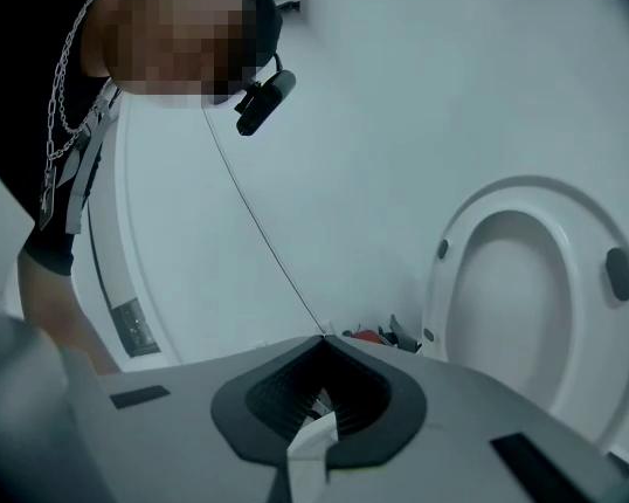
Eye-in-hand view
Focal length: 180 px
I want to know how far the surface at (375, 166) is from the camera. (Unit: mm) 789 millimeters.
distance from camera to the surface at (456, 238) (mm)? 233 millimeters.
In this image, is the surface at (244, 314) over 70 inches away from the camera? Nope.
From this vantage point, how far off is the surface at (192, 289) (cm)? 80.3 centimeters.
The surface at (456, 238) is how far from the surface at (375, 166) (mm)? 688 millimeters.
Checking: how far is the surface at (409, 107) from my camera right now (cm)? 53.2 centimeters.
